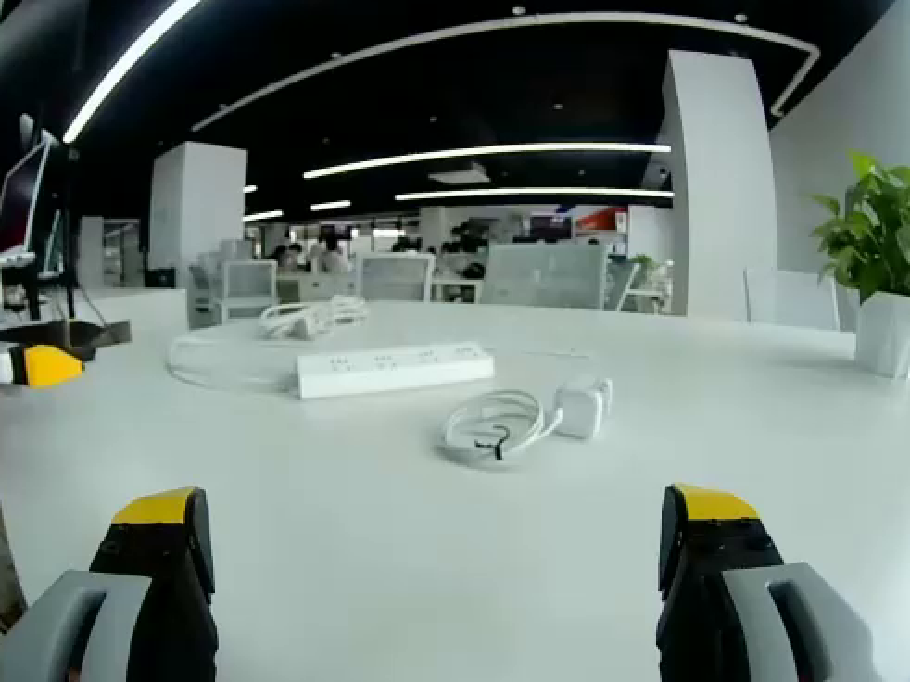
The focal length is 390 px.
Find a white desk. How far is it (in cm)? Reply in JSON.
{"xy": [456, 586], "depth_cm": 12.9}
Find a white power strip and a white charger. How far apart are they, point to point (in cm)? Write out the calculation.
White power strip: pixel (395, 369), depth ≈ 37.0 cm
White charger: pixel (581, 408), depth ≈ 25.8 cm
Gap across the image ≈ 14.0 cm
Depth gap = 37.0 − 25.8 = 11.2 cm
Straight-line distance = √(gap across the image² + depth gap²) = √(14.0² + 11.2²) = 17.9 cm
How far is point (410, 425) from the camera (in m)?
0.292
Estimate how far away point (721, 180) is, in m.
1.930
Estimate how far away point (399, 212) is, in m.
4.909
